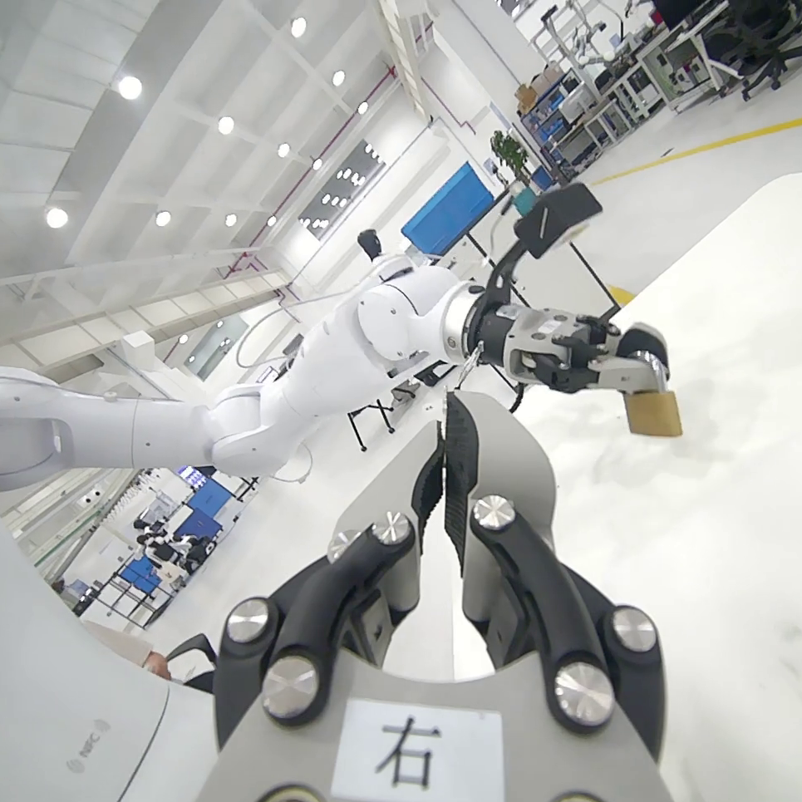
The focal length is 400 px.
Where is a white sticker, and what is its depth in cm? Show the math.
Pixel: (401, 754)
Endpoints: (338, 748), (504, 764)
Size in the image = √((504 - 338)² + (764 - 748)²) = 167 px
Physical size ≈ 2.2 cm
Depth = focal length × physical size / size in the image = 400 × 2.2 / 167 = 5.3 cm
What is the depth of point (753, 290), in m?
0.36
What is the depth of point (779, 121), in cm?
221.5
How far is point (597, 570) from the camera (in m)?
0.30
